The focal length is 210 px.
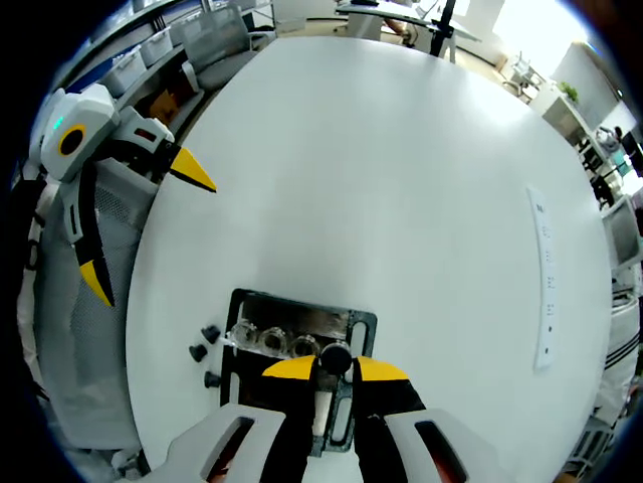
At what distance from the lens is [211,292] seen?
7.67 inches

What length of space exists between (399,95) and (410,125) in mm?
87

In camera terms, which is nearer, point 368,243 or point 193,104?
point 368,243

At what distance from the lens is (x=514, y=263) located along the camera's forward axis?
0.21 m

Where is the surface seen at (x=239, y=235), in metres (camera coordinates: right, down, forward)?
(-0.097, -0.020, 0.210)

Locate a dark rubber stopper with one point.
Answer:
(336, 355)

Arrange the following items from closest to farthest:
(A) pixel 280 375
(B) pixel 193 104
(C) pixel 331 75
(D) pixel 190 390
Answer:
(A) pixel 280 375, (D) pixel 190 390, (C) pixel 331 75, (B) pixel 193 104

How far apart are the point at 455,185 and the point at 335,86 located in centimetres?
25.5

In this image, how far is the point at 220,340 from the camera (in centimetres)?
18.3

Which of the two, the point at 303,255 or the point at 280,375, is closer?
the point at 280,375

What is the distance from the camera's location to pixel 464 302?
0.20 metres

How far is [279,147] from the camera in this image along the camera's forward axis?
24.0cm

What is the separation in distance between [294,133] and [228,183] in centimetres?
10.8

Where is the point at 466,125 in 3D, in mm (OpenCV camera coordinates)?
(236, -227, 267)

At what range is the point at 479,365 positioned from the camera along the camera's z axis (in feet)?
0.58

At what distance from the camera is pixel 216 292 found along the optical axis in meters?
0.20

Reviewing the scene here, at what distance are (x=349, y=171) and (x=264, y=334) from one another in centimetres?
19.0

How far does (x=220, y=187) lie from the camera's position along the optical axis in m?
0.23
